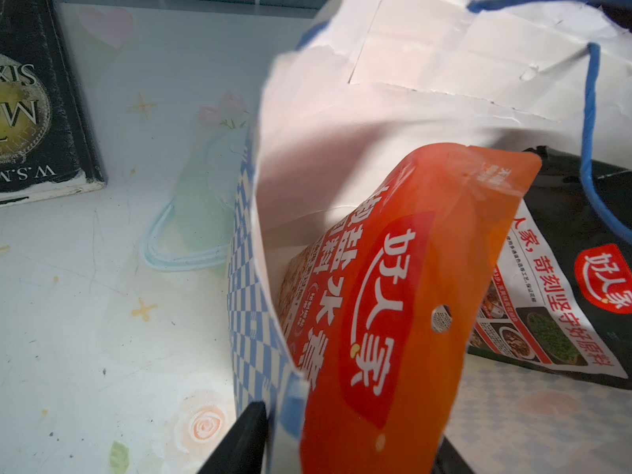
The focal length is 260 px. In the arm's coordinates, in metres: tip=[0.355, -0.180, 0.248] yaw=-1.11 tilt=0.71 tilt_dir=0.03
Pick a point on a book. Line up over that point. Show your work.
Book: pixel (29, 155)
Spot straight below the gripper: (332, 404)
Error right in the image ≈ -0.221 m
Error up in the image ≈ 0.161 m
Image right, in the arm's axes = (cos(yaw), sin(yaw)) = (cos(-1.11), sin(-1.11)) = (0.445, -0.896)
Image up, in the arm's axes = (-sin(yaw), cos(yaw)) = (0.896, 0.445)
Move = error right × image right + error up × image up = -0.221 × (0.445, -0.896) + 0.161 × (0.896, 0.445) = (0.046, 0.270) m
Target = tip + move = (0.355, -0.180) + (0.046, 0.270) = (0.401, 0.090) m
Distance to move = √(0.046² + 0.270²) = 0.274 m
Already lined up (within 0.02 m)? 0.274 ≥ 0.02, so no
